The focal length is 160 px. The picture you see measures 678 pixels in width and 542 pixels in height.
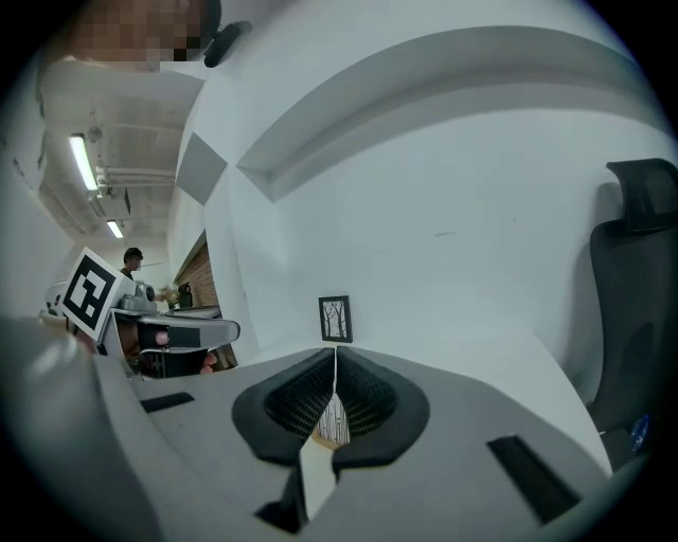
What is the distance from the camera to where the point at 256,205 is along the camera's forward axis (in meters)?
0.57

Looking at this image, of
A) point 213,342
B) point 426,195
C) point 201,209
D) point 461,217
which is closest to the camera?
point 213,342

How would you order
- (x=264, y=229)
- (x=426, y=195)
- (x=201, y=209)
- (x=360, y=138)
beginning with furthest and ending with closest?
(x=201, y=209) → (x=264, y=229) → (x=360, y=138) → (x=426, y=195)

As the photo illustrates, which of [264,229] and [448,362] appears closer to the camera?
[448,362]

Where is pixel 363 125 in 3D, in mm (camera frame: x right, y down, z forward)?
(83, -437, 386)

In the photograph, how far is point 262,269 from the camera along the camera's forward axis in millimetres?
564

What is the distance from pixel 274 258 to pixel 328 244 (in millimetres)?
243

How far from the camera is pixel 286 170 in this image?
57.4 cm

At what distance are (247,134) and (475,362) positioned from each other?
3.225 ft

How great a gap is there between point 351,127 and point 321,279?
1.692 ft

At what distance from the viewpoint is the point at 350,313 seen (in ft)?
1.62

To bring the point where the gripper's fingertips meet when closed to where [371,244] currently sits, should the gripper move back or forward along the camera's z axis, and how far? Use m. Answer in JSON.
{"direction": "forward", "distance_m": 0.335}

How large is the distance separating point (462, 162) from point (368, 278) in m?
0.39

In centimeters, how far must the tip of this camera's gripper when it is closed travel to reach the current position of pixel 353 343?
41.8

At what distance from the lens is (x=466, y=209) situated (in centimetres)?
29.8

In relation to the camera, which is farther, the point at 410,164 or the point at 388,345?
the point at 388,345

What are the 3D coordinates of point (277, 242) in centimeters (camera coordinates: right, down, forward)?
(-24.3, -10.9, 62.9)

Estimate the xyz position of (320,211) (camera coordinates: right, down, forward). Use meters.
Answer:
(-0.054, -0.195, 0.516)

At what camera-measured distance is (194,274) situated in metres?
1.75

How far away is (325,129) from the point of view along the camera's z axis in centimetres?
44.7

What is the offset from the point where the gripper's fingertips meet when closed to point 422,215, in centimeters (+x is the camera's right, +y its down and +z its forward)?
(21.8, -18.7, 25.1)

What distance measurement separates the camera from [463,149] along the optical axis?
0.27 meters

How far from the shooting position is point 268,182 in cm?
62.0

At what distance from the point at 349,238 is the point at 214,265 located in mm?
670

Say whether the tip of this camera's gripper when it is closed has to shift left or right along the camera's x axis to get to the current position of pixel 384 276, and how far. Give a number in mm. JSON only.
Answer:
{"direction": "right", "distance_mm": 139}

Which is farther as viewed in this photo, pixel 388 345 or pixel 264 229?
pixel 264 229

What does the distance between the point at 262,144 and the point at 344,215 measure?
391 mm
